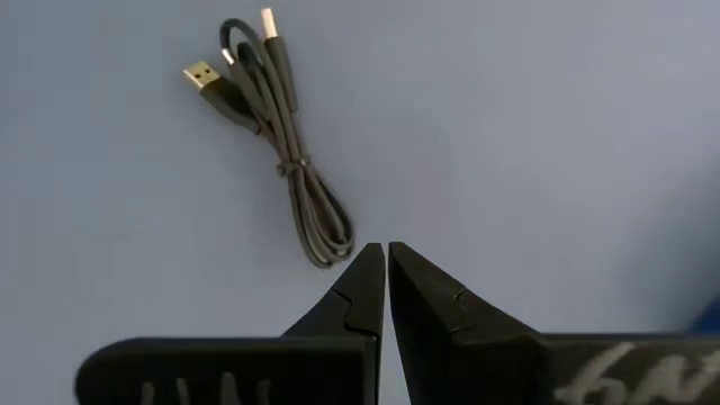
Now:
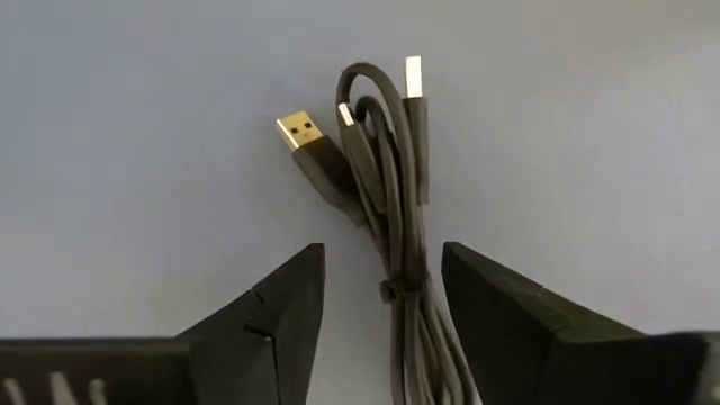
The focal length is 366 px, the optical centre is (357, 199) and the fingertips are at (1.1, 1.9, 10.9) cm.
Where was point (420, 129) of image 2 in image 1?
[279, 59]
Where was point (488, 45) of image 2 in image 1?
out of view
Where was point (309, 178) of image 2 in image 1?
[216, 107]
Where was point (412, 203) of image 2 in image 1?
[284, 109]
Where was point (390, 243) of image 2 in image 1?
[277, 138]
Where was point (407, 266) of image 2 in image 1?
[291, 151]
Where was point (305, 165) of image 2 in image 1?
[210, 98]
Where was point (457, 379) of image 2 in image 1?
[337, 219]
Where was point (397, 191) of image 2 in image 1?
[273, 103]
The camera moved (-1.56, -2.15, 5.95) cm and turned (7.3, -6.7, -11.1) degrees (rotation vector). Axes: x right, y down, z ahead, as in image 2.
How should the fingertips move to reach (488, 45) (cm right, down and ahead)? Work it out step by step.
Same point in image 1: out of view, so can't triangulate
Estimated depth ≈ 13.1 cm
Right of the camera = (x - centre x) · depth / focal length = (488 - 357) · 13.1 / 366 = 4.7 cm
Down from the camera = (y - centre y) · depth / focal length = (45 - 199) · 13.1 / 366 = -5.5 cm
From the fingertips = (right, down, depth) - fingertips = (4.7, -5.5, 13.1) - (1.1, 1.9, 10.9) = (3.6, -7.4, 2.2) cm
If I closed now, would that point be between the fingertips? no
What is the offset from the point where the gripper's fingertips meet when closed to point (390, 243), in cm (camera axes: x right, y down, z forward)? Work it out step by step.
Same point in image 1: (277, 138)
Lens distortion: small
With the camera's turn undone = (277, 138) rotated by (-7.3, 6.7, 11.1) degrees = (330, 176)
Shift in y = 176 - 243 = -67 px
Pixels from centre = 176 - 199 = -23 px
Depth = (focal length · move down - pixels from centre · move ahead) / shift = (366 · (-2.15) - (-23) · 5.95) / (-67) = (-786.9 - (-136.85)) / (-67) = -650.05 / (-67) = 9.7 cm
Right of the camera = (x - centre x) · depth / focal length = (390 - 357) · 9.7 / 366 = 0.9 cm
Down from the camera = (y - centre y) · depth / focal length = (243 - 199) · 9.7 / 366 = 1.2 cm
From the fingertips = (right, down, depth) - fingertips = (0.9, 1.2, 9.7) - (1.1, 1.9, 10.9) = (-0.2, -0.7, -1.2) cm
If I closed now, would that point be between the fingertips? maybe
